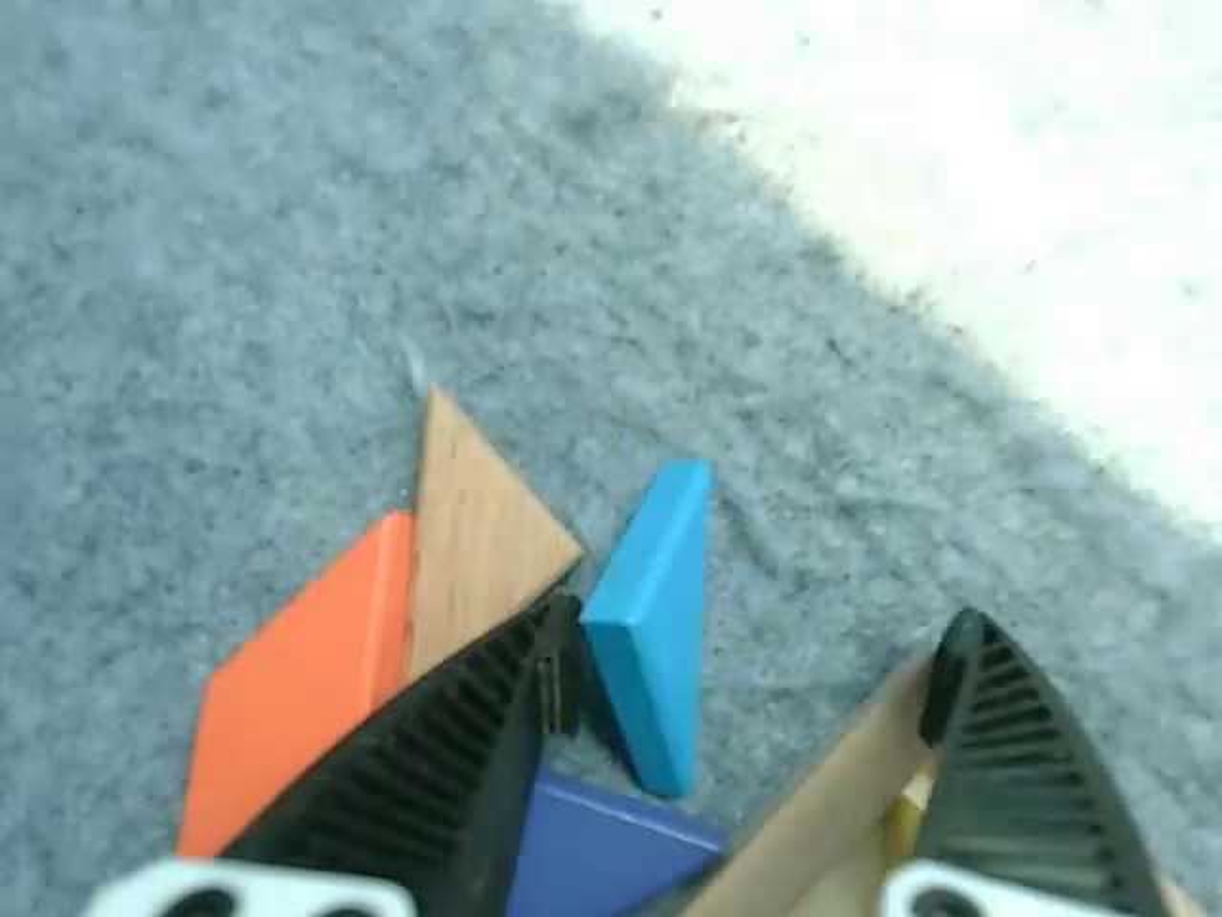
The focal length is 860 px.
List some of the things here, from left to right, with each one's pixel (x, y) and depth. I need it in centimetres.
- orange block: [335, 654], 11.6 cm
- wooden triangular block: [485, 545], 12.3 cm
- dark blue block: [587, 851], 11.6 cm
- light blue triangular block: [642, 619], 10.8 cm
- wooden tray: [827, 849], 11.6 cm

